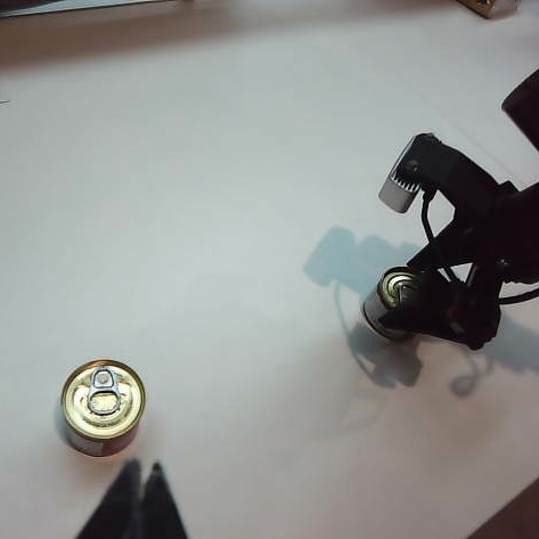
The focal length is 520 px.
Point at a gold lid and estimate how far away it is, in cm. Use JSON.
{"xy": [101, 395], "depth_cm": 32.2}
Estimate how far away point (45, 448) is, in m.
0.353
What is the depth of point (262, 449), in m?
0.378
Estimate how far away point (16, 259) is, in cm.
44.1
